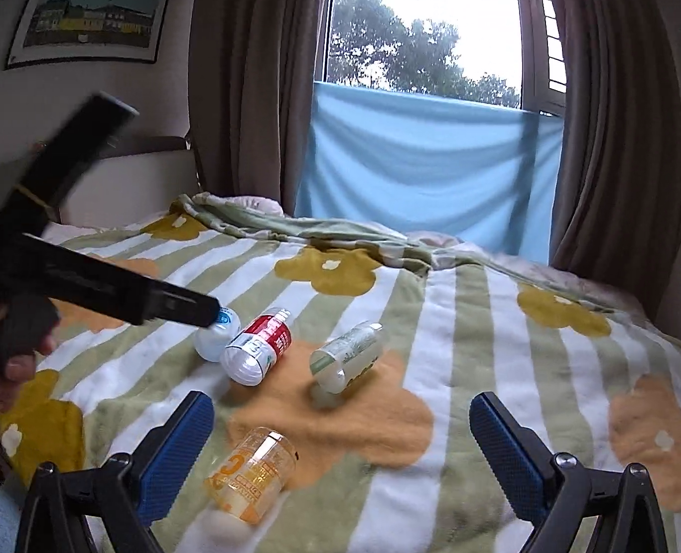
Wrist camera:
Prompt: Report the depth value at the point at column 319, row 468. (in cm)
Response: about 25 cm

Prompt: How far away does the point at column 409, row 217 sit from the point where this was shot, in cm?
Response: about 111 cm

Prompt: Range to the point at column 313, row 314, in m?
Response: about 0.52 m

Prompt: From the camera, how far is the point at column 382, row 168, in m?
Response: about 1.09 m

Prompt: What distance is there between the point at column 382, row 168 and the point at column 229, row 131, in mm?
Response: about 644 mm

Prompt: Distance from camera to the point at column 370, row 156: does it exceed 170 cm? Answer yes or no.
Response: no

